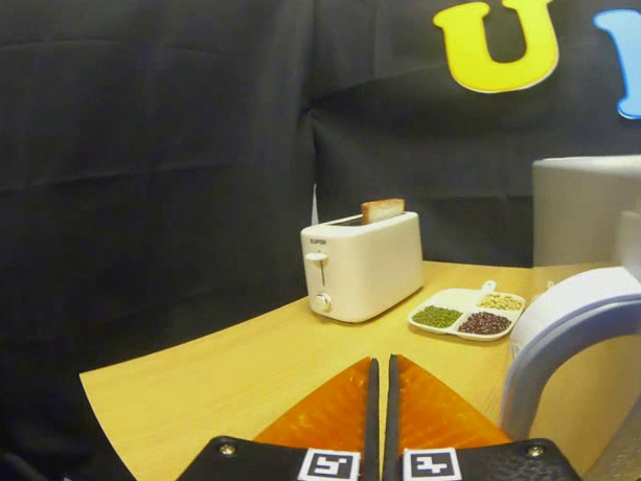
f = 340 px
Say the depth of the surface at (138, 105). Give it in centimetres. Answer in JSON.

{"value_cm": 67.9}

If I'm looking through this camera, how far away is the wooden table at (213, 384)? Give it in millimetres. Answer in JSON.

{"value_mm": 397}

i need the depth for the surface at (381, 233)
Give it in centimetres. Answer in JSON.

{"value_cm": 51.9}

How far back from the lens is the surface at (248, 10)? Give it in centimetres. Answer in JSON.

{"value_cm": 79.9}

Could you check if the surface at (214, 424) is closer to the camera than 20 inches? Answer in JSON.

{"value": true}

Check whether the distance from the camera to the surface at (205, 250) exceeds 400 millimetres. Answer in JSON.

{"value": true}

